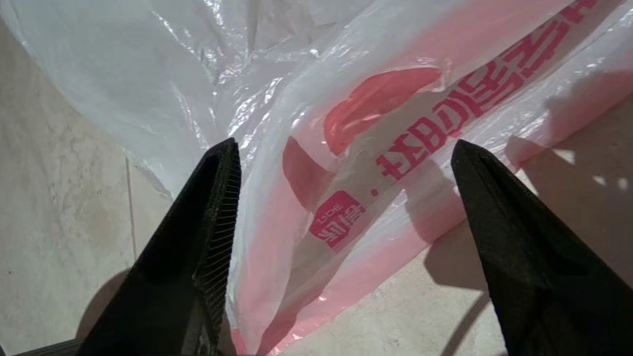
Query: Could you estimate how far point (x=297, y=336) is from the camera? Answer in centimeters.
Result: 29.0 centimeters
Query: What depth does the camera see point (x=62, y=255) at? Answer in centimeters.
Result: 43.9 centimeters
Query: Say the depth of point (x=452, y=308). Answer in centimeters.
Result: 24.5 centimeters
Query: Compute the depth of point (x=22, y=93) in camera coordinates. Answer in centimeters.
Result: 48.0 centimeters
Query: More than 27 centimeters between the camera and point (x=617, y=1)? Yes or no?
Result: no
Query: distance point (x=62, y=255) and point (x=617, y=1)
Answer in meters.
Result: 0.506 meters
